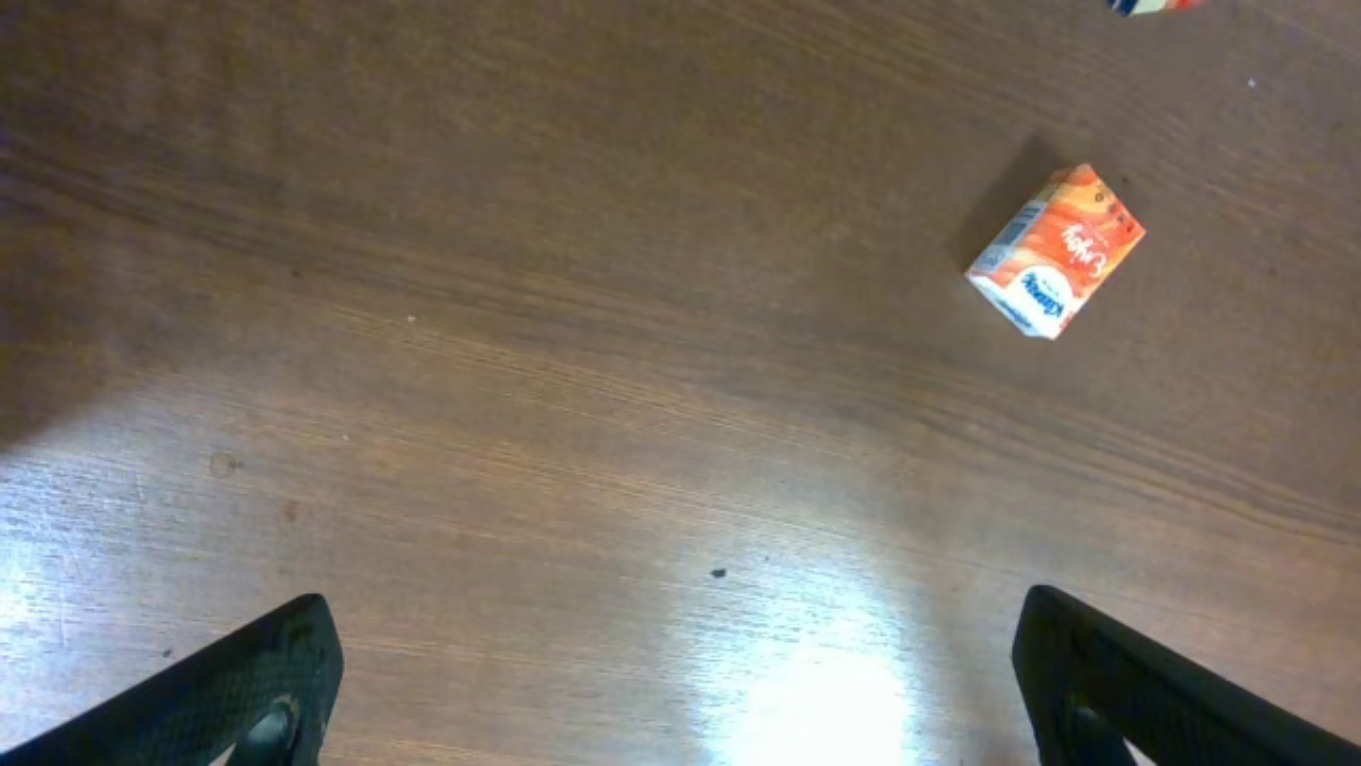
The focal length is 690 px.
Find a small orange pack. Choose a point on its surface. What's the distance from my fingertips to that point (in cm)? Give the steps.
Where the fingertips would meet: pixel (676, 628), depth ≈ 9.5 cm
Small orange pack: pixel (1074, 232), depth ≈ 34.5 cm
Ahead = object depth - fingertip depth = 34.5 - 9.5 = 25.0 cm
Right of the fingertips ≈ 19.8 cm
Down from the fingertips ≈ -11.0 cm
Distance = √(ahead² + right² + down²) = √(25.0² + 19.8² + (-11.0)²) = 33.7 cm
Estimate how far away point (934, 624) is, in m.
0.415
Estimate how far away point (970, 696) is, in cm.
43.2
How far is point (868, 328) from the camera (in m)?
0.367
